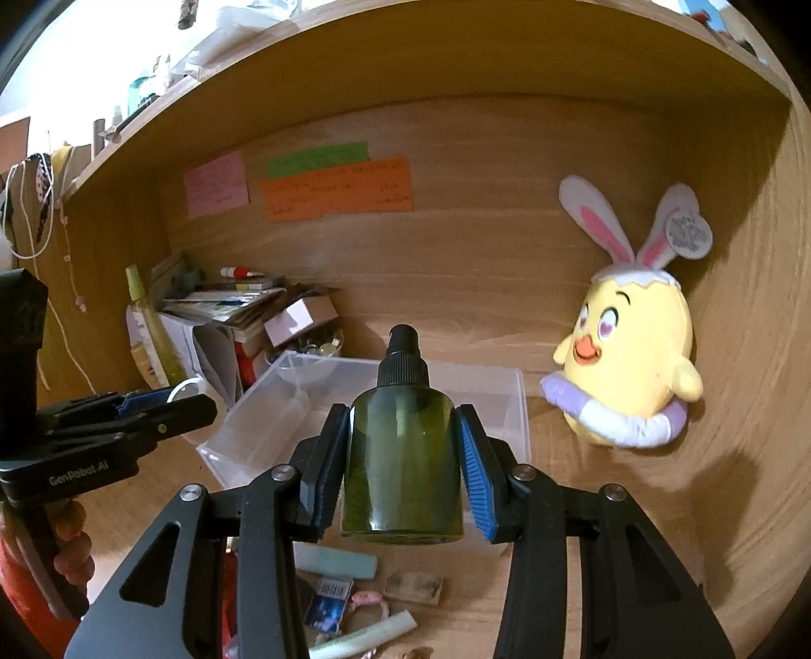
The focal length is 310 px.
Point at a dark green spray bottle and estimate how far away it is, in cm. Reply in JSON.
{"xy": [401, 481], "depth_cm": 8.5}
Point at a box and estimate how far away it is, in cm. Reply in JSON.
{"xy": [305, 314], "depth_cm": 36.7}
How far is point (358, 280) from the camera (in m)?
0.409
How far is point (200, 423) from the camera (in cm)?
14.8
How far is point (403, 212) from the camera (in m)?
0.351
